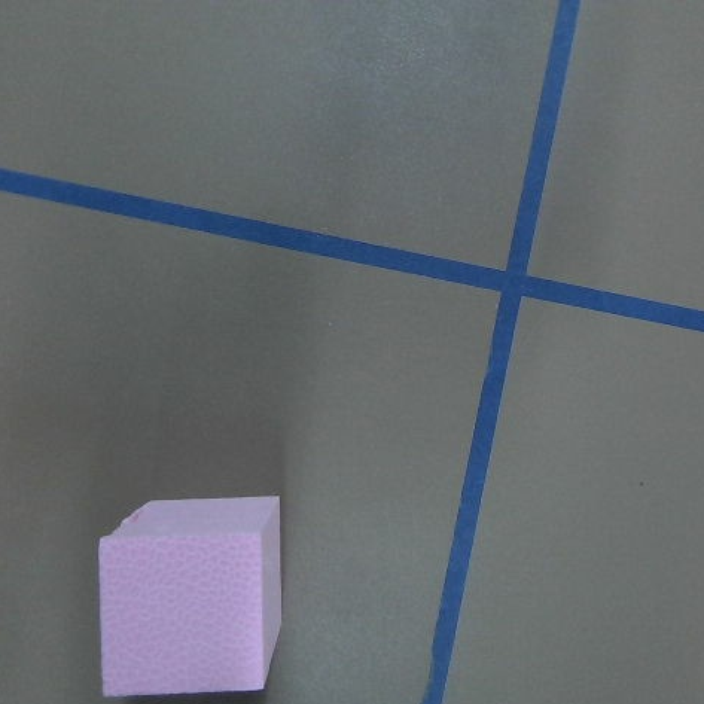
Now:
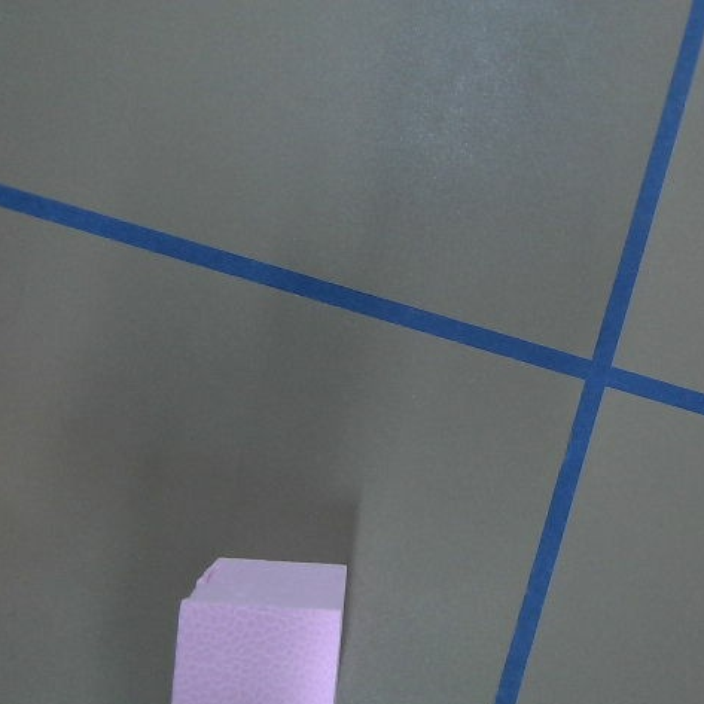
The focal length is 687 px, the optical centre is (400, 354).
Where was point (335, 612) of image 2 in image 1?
[255, 534]
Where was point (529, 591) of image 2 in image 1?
[462, 505]
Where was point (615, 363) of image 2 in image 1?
[529, 272]
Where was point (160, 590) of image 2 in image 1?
[94, 538]
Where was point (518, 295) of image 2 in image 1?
[426, 212]
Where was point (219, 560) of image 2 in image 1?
[150, 502]
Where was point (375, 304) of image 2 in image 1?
[282, 233]
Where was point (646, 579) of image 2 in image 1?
[577, 482]
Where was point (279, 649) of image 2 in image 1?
[202, 576]
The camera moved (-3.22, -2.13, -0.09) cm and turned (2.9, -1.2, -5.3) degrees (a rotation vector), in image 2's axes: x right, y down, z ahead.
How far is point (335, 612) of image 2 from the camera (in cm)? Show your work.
Same point in image 1: (255, 534)
Lens distortion: small
With the camera's turn undone = (255, 534) rotated by (-2.9, 1.2, 5.3) degrees = (250, 557)
Parallax in x = 250 − 335 = -85 px
Pixels from centre = 250 − 400 = -150 px
Depth = (focal length × move right − pixels from centre × move ahead) ÷ parallax = (687 × (-3.22) − (-150) × (-0.09)) ÷ (-85) = (-2212.14 − 13.5) ÷ (-85) = -2225.64 ÷ (-85) = 26.2 cm
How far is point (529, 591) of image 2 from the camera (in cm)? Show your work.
Same point in image 1: (462, 505)
Lens distortion: small
With the camera's turn undone = (462, 505) rotated by (-2.9, 1.2, 5.3) degrees = (461, 548)
Parallax in x = 461 − 529 = -68 px
Pixels from centre = 461 − 400 = 61 px
Depth = (focal length × move right − pixels from centre × move ahead) ÷ parallax = (687 × (-3.22) − 61 × (-0.09)) ÷ (-68) = (-2212.14 − (-5.49)) ÷ (-68) = -2206.65 ÷ (-68) = 32.5 cm
